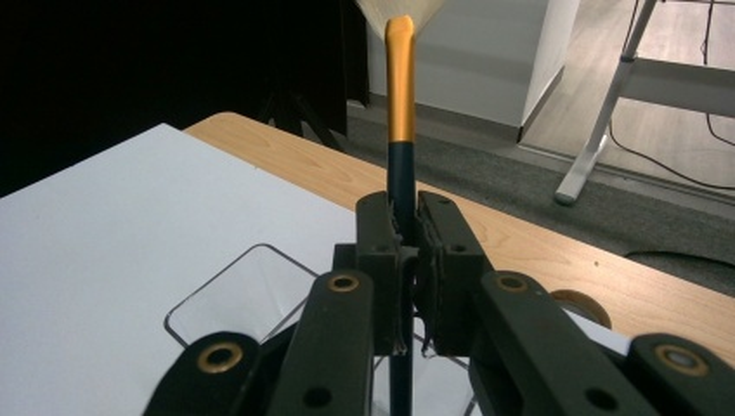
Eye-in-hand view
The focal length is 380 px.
Measured from the camera, the organiser at [234, 300] is 194 millimetres away.
Measured from the camera, the spot at pixel [51, 340] is 275 millimetres away.
Measured from the camera, the spot at pixel [375, 132] is 1743 millimetres away.
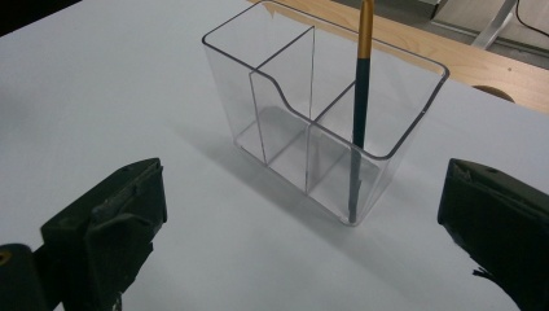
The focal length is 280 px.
Measured from the camera, the thin pencil at [360, 97] is 163 millimetres away.
Measured from the camera, the spot at pixel [312, 232] is 198 millimetres away.
Measured from the camera, the spot at pixel [222, 36] is 177 millimetres away.
